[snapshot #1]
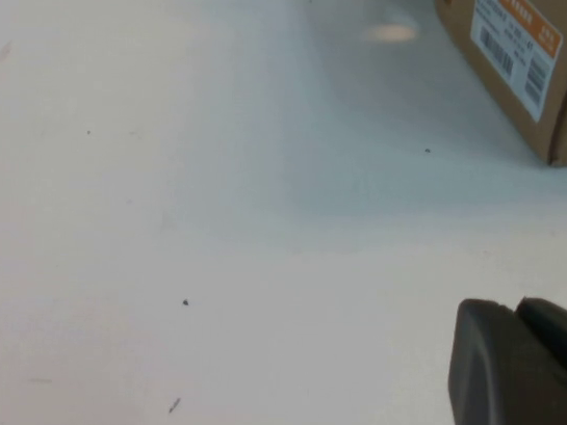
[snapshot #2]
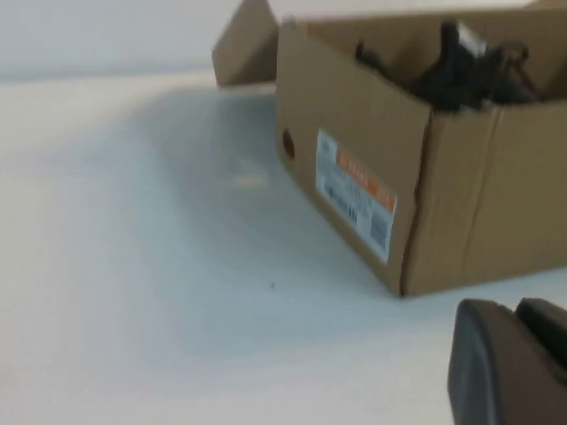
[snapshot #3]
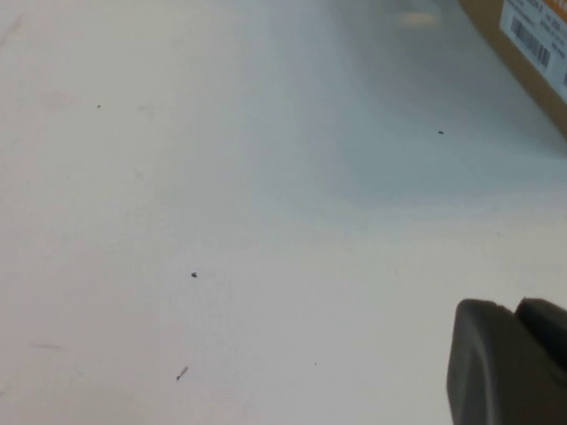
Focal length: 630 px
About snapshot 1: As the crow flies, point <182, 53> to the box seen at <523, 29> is 9.0in.
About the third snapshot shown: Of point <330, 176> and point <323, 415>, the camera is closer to point <323, 415>.
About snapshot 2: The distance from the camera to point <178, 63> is 29.9in.
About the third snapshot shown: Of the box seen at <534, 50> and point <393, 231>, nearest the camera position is point <393, 231>.
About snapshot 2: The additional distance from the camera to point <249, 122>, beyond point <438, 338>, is 10.4in.
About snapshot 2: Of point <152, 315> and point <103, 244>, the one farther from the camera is point <103, 244>.
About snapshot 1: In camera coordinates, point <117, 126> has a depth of 15.3in.
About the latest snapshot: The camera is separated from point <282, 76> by 16.1in.
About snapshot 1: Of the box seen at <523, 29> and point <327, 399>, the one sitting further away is the box seen at <523, 29>.
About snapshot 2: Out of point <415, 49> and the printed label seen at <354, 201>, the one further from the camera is point <415, 49>.
